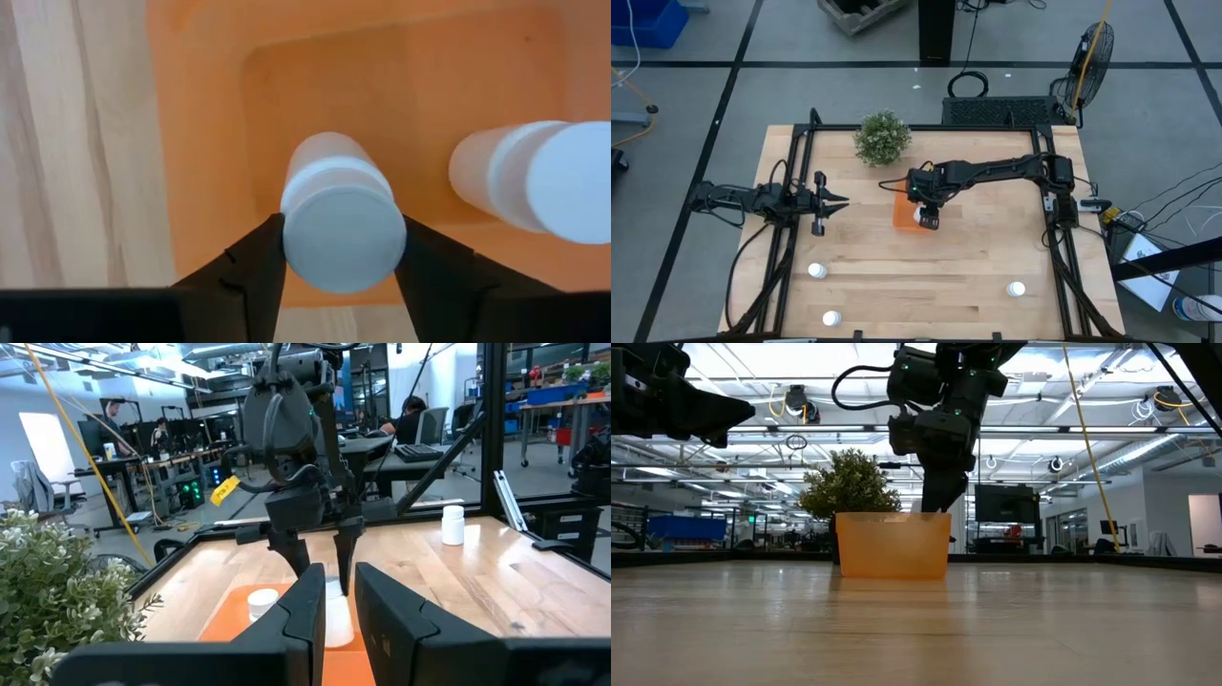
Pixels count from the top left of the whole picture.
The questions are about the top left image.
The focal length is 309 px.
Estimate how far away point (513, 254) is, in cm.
15.6
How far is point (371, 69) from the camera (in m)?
0.162
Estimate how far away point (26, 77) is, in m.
0.193
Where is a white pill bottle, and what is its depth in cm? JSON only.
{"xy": [340, 224], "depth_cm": 8.7}
